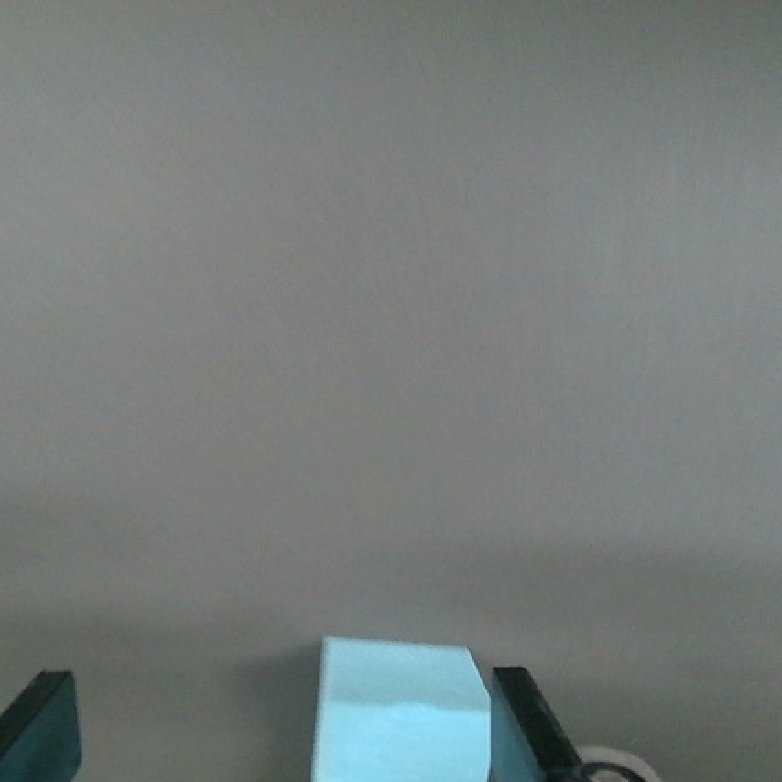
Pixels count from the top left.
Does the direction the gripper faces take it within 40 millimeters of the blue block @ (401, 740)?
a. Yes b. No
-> b
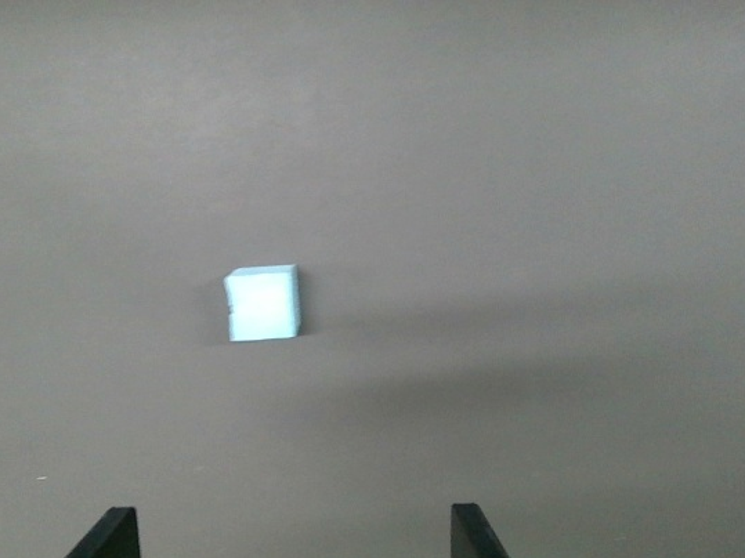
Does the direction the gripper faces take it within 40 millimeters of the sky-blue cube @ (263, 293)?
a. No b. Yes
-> a
